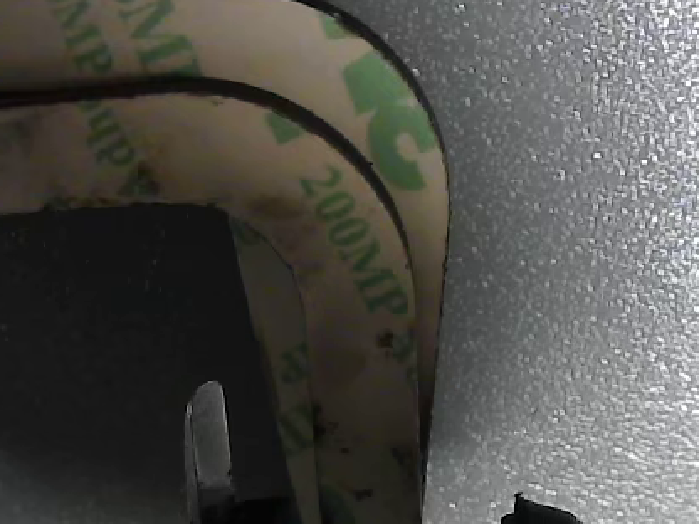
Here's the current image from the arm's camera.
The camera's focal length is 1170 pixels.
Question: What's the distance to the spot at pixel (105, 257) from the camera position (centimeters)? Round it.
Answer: Depth: 13cm.

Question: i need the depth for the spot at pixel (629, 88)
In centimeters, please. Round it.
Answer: 12cm or so.

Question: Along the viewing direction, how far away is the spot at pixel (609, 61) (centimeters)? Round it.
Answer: Depth: 12cm.

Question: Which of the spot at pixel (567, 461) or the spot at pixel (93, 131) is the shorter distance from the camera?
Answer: It looks like the spot at pixel (93, 131) is nearer.

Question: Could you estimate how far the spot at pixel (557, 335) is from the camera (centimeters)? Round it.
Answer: It's roughly 13cm from the lens.

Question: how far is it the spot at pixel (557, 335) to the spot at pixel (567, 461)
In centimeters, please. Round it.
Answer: My estimate is 2cm.

